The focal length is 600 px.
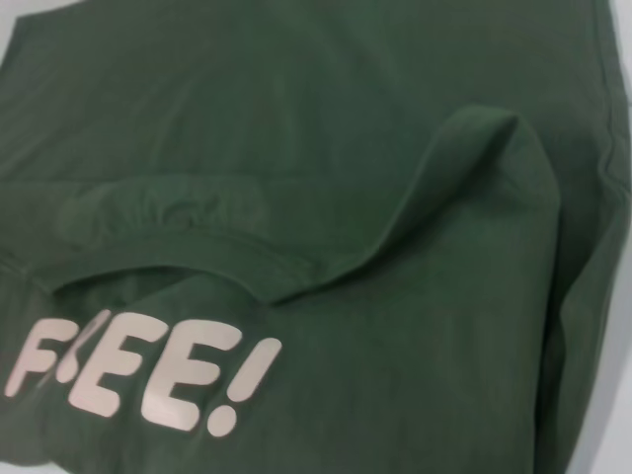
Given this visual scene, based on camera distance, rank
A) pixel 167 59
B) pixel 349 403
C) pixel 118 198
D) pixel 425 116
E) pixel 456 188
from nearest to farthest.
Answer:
1. pixel 349 403
2. pixel 456 188
3. pixel 425 116
4. pixel 118 198
5. pixel 167 59

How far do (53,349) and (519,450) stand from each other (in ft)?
0.844

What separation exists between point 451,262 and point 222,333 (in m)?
0.119

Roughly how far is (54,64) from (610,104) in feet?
1.509

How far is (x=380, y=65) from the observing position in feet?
1.248

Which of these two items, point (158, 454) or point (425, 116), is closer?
point (158, 454)

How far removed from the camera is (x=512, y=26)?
0.357m

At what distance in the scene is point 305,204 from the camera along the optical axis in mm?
337

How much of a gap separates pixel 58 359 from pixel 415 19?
302mm

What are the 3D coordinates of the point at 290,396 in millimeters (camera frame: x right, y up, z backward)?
(-14, -71, -271)

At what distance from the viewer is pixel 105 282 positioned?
0.363 m

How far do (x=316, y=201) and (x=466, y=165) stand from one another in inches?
3.39

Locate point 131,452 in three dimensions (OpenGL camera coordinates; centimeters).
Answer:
(-9.0, -10.2, -28.7)

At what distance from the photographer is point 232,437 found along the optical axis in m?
0.271

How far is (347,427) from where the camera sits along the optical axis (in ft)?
0.837

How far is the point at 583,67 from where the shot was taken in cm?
32.1

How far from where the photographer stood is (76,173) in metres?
0.438

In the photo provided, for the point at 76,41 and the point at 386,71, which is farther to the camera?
the point at 76,41

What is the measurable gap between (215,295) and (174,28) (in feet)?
0.908

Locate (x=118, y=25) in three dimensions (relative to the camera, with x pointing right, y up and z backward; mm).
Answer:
(-180, 190, -536)

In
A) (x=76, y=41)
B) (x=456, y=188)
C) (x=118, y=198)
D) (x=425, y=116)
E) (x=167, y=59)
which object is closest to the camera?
(x=456, y=188)

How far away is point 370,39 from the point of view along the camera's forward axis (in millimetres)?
398
